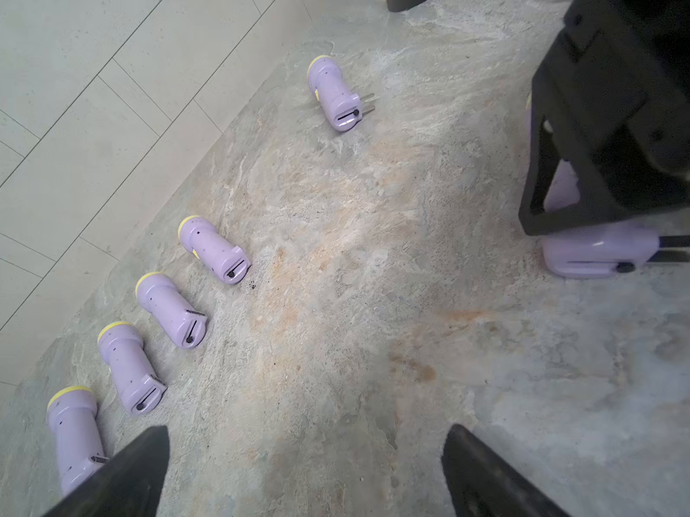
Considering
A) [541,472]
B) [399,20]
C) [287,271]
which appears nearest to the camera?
[541,472]

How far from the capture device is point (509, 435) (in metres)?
0.151

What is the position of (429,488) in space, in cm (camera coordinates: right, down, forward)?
(4.2, 11.1, 15.1)

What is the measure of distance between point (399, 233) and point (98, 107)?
0.555 meters

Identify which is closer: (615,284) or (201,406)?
(615,284)

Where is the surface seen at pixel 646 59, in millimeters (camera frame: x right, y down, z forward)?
(84, -52, 97)

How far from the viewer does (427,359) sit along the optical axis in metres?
0.184

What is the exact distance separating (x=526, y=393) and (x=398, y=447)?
7.2cm

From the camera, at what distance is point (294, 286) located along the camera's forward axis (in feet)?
0.866

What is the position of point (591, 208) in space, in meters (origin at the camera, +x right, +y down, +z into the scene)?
(0.095, -0.018, 0.128)

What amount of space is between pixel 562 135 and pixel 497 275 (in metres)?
0.083

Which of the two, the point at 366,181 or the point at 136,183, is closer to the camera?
the point at 366,181

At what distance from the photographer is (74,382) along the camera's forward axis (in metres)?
0.363

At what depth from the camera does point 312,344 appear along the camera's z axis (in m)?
0.225

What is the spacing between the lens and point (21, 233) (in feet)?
1.401

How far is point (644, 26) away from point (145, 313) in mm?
468

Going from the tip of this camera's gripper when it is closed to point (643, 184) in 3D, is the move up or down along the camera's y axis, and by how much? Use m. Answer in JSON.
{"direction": "up", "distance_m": 0.078}

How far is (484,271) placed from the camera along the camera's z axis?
0.198 m

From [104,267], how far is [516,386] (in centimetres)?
67.9

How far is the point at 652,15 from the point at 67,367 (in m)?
0.644

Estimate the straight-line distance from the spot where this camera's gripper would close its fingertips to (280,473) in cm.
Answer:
12.6

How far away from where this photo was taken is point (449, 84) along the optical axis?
1.016 ft

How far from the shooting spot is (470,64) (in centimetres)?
30.9

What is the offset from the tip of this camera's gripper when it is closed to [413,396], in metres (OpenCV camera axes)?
(0.052, 0.023, 0.085)

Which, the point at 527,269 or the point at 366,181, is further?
the point at 366,181

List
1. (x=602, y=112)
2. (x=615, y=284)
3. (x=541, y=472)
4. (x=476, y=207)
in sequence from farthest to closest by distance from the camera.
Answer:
1. (x=476, y=207)
2. (x=615, y=284)
3. (x=541, y=472)
4. (x=602, y=112)

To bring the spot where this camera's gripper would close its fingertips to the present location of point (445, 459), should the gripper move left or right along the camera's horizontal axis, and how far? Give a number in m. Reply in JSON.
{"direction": "right", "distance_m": 0.043}
